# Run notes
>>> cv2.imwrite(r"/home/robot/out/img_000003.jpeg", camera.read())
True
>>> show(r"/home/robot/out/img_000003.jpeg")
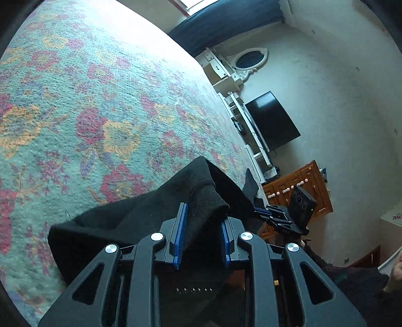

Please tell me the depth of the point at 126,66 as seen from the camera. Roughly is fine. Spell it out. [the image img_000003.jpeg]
One foot
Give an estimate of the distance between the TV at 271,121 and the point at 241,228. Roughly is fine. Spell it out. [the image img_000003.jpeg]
Seven feet
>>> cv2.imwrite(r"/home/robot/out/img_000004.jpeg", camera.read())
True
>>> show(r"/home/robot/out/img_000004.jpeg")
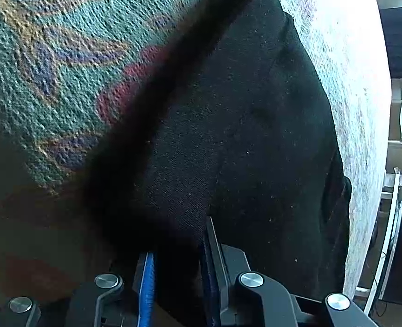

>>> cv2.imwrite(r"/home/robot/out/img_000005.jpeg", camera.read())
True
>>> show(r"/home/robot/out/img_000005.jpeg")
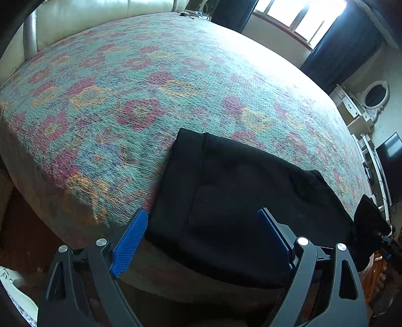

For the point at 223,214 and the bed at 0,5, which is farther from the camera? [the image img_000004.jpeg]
The point at 223,214
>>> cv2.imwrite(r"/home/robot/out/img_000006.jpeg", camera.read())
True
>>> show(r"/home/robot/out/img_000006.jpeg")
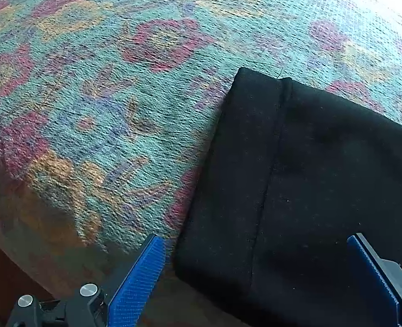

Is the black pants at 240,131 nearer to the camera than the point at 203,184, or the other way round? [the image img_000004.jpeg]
The point at 203,184
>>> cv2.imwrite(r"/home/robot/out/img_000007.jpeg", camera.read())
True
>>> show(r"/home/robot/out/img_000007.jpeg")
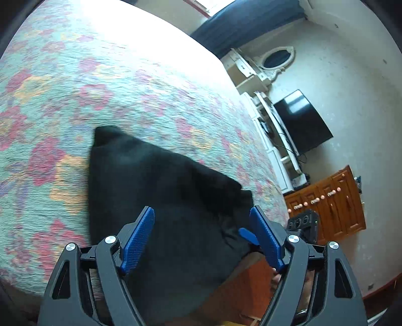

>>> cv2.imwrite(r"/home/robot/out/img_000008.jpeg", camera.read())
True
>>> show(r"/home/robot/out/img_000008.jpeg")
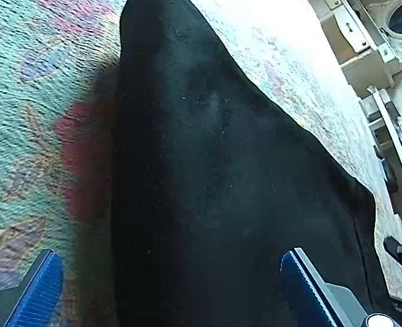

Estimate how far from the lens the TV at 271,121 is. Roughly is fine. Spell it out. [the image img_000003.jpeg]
Six feet
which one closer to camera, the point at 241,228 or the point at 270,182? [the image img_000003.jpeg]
The point at 241,228
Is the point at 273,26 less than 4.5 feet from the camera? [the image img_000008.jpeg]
Yes
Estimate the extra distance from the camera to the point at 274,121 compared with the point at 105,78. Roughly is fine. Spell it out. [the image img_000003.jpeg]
Five feet
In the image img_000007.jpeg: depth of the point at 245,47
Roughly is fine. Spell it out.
Eight feet
